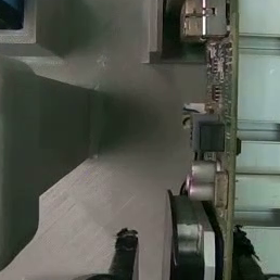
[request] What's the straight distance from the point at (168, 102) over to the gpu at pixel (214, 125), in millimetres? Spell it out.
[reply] seventy millimetres
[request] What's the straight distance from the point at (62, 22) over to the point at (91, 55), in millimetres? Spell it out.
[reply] nineteen millimetres
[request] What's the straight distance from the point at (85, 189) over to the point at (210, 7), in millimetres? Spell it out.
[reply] one hundred thirteen millimetres
